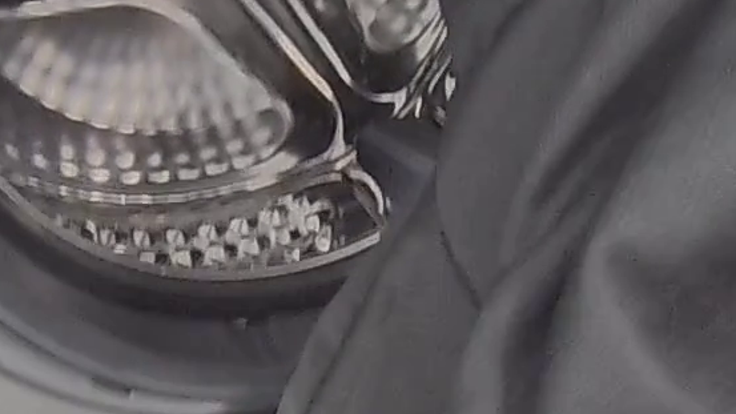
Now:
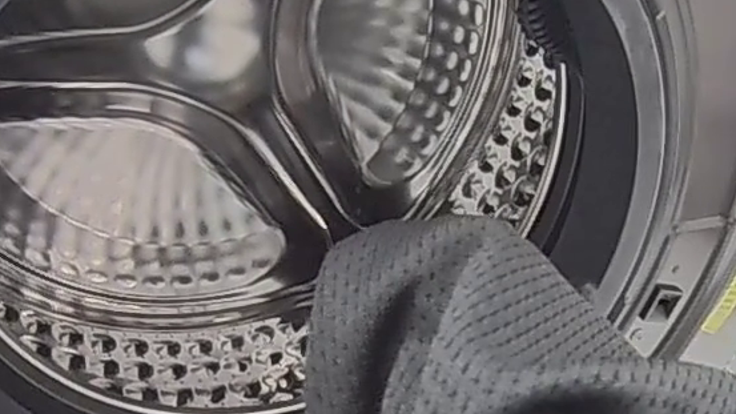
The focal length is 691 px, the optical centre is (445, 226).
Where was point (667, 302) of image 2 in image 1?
hidden
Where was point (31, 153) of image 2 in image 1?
[21, 47]
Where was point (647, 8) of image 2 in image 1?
out of view
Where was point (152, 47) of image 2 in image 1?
out of view
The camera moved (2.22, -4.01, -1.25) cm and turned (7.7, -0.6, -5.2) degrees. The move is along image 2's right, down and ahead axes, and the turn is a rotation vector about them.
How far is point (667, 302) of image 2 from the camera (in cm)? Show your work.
In image 1: hidden, so can't triangulate
Estimated depth: about 36.3 cm
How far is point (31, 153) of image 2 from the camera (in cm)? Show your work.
In image 1: (21, 47)
Lens distortion: too large to triangulate
Estimated depth: about 45.6 cm
